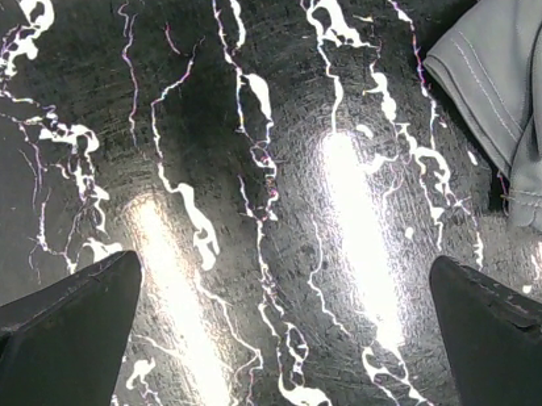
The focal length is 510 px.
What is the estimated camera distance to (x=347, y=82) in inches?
11.52

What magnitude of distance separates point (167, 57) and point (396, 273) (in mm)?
185

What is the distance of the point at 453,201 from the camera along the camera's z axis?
1.016 feet

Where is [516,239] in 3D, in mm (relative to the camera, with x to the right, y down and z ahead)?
(155, 23, 318)

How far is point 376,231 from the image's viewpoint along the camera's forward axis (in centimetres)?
30.8

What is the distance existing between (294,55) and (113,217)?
0.14m

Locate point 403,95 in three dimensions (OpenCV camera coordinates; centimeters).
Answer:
(7.7, -6.3, 29.7)

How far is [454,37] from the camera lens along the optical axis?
273 millimetres

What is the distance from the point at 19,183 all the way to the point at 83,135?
4.4cm

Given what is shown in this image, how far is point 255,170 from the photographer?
0.30 meters

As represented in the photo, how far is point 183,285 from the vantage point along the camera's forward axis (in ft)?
0.99

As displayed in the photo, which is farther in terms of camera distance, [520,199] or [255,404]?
[255,404]

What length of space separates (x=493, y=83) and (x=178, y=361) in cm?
24.5

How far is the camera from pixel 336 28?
0.29 meters

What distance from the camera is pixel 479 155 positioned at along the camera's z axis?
30.7 centimetres

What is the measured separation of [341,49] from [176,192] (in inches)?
4.87

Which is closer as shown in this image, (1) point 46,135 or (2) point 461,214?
(1) point 46,135

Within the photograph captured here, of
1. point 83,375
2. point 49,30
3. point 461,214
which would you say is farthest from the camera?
point 461,214

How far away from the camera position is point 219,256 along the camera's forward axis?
303 mm

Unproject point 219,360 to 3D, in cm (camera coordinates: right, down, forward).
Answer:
(-3.1, 9.6, 31.3)

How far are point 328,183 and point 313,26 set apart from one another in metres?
0.09

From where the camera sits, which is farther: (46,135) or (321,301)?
(321,301)

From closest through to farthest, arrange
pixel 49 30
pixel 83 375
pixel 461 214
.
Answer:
pixel 83 375 < pixel 49 30 < pixel 461 214
